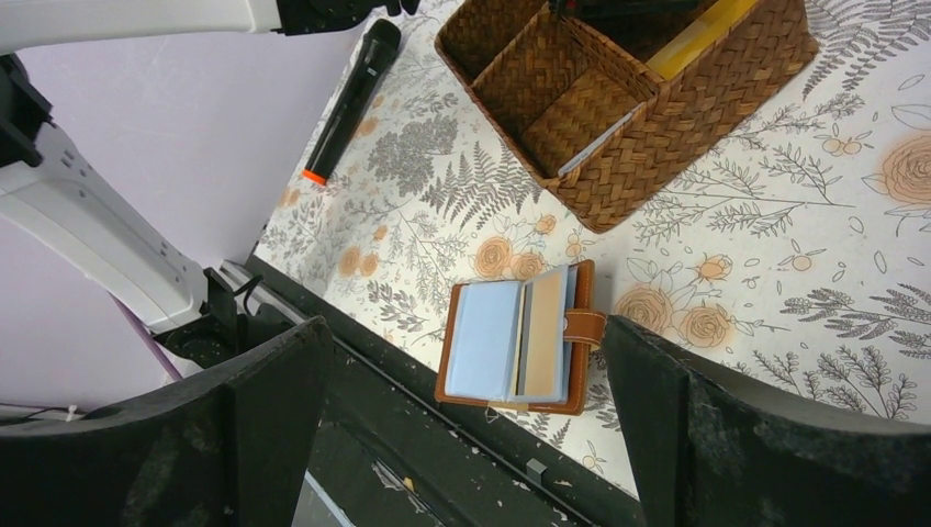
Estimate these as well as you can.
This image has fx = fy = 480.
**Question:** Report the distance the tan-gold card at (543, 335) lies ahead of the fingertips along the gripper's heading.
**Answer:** Approximately 9.6 cm.

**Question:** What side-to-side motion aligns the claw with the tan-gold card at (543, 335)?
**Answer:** Close to 5.2 cm to the right.

